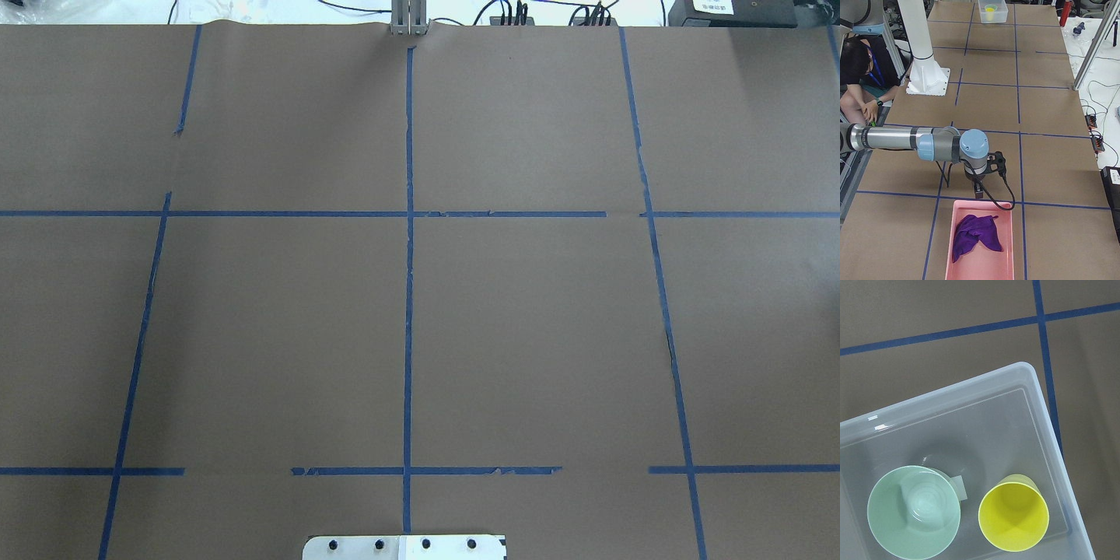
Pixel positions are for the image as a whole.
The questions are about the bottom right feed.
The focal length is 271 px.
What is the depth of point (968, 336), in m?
0.373
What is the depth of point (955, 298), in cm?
37.2
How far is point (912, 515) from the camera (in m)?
0.378
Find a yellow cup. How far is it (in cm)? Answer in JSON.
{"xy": [1013, 519], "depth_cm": 34.7}
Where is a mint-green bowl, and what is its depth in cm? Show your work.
Pixel: (915, 516)
Endpoints: (867, 512), (960, 512)
Apparent size = 960 - 867 = 93 px
Physical size ≈ 11.7 cm
Depth = focal length × physical size / apparent size = 271 × 11.7 / 93 = 34.1 cm
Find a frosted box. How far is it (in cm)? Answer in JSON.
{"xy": [1002, 414], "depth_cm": 37.3}
